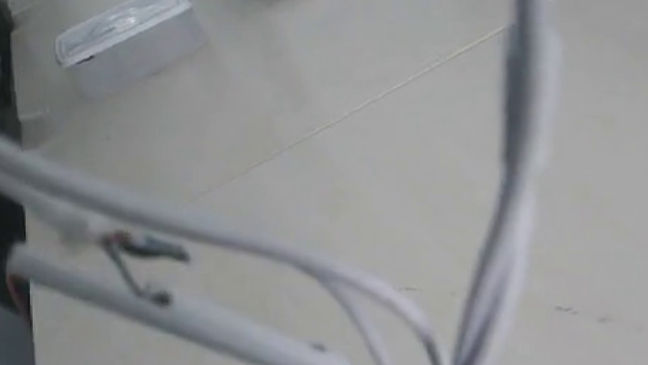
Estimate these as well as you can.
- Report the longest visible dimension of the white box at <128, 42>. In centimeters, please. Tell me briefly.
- Approximately 17.0 centimeters.
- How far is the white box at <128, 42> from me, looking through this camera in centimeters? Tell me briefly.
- Close to 92.0 centimeters.
